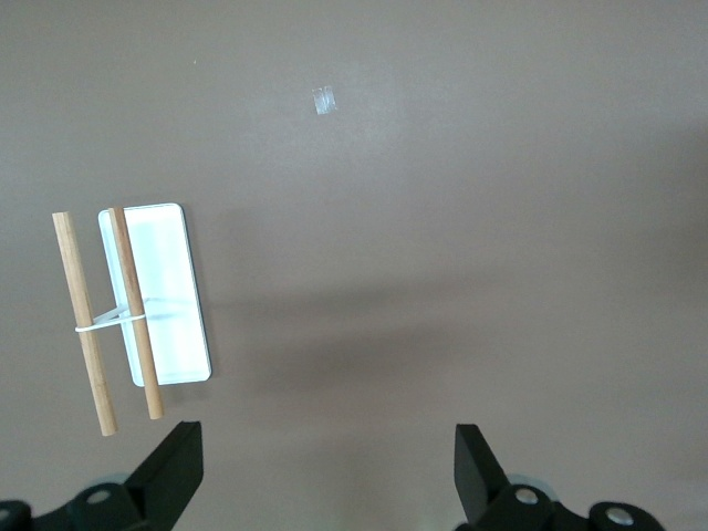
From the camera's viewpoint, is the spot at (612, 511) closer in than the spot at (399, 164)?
yes
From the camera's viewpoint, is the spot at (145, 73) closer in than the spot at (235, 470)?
yes
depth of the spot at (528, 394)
59.6 centimeters
